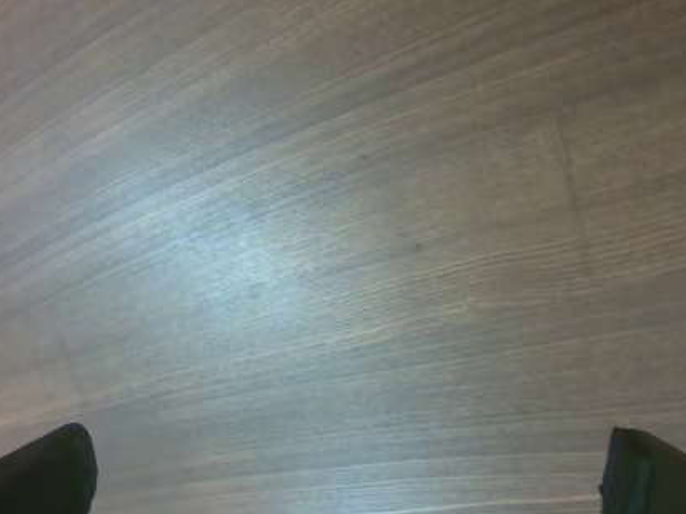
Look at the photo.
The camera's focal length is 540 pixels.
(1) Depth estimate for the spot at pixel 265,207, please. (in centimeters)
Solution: 38.7 cm
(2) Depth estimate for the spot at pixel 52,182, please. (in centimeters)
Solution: 47.1 cm
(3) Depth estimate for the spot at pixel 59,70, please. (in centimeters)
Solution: 45.4 cm
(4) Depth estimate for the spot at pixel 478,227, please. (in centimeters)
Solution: 32.7 cm
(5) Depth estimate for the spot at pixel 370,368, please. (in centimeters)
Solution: 36.7 cm
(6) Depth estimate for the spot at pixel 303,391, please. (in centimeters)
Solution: 39.1 cm
